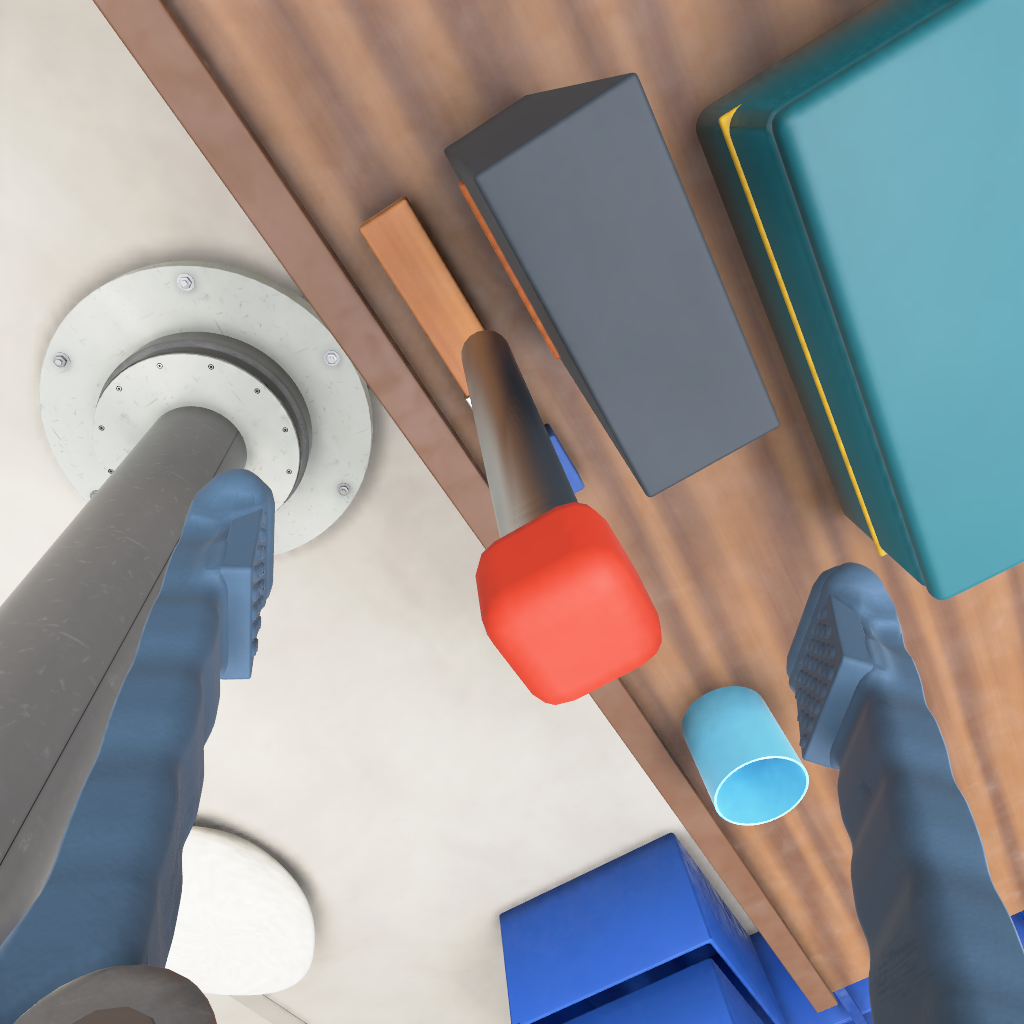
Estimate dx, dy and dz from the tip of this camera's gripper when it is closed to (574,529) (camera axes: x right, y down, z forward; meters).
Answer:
(0.006, -0.011, -0.027)

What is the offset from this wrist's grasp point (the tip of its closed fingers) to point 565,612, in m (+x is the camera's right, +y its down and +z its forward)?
(0.004, 0.004, -0.036)

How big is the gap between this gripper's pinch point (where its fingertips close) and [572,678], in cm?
3.4

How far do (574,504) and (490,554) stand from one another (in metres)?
0.021

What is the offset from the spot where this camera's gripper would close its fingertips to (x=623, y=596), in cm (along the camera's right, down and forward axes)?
(1.5, 0.1, -3.5)

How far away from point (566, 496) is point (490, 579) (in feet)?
0.132

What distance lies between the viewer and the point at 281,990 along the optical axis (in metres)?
2.101

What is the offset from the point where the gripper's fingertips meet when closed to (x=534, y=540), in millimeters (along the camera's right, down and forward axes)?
(-2, -9, -24)

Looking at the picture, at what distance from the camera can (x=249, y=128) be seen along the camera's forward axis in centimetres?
42.1

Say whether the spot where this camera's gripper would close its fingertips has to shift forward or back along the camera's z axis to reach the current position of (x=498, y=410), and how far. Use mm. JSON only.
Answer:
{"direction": "forward", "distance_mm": 58}

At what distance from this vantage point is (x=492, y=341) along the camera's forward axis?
30.3cm

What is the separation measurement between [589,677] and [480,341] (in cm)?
19.1

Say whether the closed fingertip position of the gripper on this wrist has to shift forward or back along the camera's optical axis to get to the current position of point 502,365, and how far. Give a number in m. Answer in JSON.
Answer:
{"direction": "forward", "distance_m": 0.098}

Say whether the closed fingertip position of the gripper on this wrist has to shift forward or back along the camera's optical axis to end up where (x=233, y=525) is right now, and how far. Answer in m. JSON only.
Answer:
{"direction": "back", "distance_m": 0.028}

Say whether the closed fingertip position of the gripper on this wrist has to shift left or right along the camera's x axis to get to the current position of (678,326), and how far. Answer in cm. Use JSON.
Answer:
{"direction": "right", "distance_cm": 5.4}

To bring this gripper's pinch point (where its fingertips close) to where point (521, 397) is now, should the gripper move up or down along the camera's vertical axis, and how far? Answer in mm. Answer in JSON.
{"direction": "up", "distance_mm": 53}

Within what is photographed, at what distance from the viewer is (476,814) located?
6.093 feet

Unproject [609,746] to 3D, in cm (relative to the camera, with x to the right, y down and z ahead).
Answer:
(24.0, 57.6, 180.2)

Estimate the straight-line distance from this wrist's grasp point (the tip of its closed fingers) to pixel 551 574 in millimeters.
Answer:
35

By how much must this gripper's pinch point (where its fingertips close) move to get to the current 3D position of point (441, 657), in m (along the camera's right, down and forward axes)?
(-0.161, 0.304, 1.433)
